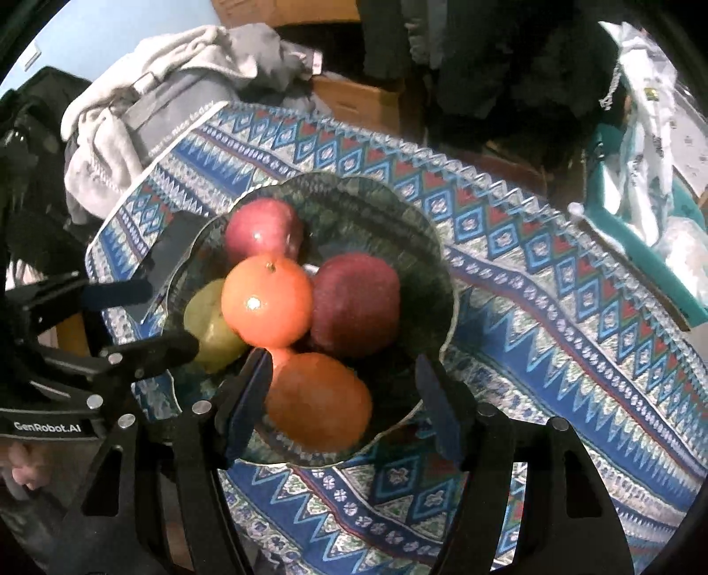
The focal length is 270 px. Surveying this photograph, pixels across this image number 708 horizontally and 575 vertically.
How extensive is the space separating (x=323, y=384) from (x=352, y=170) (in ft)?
0.756

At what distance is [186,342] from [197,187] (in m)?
0.306

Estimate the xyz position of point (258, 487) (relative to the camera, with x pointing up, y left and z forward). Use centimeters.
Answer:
(-16.4, 6.8, 17.1)

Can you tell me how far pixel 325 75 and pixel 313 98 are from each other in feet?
0.299

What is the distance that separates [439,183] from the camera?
0.246m

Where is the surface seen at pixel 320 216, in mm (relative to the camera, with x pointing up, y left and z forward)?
(70, 22, 268)

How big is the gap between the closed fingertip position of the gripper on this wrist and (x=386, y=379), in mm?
66

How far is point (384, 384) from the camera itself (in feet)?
0.589

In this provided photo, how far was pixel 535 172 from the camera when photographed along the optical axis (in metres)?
0.491

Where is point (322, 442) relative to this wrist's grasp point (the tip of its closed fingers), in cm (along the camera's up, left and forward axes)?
(-4.6, 1.2, -0.2)

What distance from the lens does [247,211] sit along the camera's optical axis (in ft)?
0.706

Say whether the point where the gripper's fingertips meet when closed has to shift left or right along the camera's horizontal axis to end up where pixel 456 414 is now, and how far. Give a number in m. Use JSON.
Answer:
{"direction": "right", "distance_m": 0.032}

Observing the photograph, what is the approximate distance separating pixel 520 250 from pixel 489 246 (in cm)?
3.0

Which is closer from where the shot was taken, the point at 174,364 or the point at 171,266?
the point at 174,364

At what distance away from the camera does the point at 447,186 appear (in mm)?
243

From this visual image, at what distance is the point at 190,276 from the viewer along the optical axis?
23.9 cm

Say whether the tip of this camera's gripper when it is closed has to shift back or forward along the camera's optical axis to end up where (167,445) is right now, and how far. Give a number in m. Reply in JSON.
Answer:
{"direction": "back", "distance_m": 0.070}

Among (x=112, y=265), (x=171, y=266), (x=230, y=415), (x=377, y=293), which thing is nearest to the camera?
(x=230, y=415)

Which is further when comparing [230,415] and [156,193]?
[156,193]

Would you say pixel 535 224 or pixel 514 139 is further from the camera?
pixel 514 139

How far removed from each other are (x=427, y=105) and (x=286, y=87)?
399mm

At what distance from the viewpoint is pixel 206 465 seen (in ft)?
0.166

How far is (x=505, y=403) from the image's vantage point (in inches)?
6.18

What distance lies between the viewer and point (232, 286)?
0.580 ft

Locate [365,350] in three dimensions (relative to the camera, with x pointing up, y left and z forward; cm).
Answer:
(-4.1, -1.5, 17.2)

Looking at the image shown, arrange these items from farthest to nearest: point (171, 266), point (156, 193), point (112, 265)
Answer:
point (156, 193) > point (112, 265) > point (171, 266)

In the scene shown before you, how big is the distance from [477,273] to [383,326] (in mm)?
102
